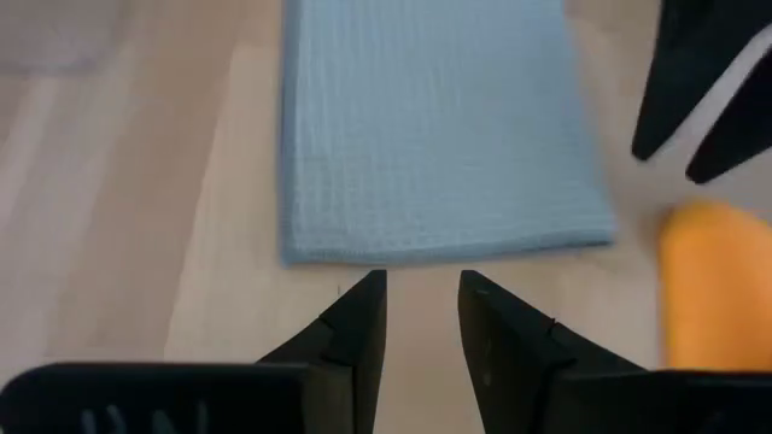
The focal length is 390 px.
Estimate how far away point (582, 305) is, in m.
0.20
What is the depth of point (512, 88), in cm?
23.3
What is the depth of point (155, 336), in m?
0.17
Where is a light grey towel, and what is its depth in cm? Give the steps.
Pixel: (438, 158)
Edges: (282, 131), (588, 131)
Apparent size = 588 − 282 = 306 px
True size ≈ 17.7 cm
Distance from the camera = focal length × true size / apparent size = 390 × 17.7 / 306 = 22.6 cm
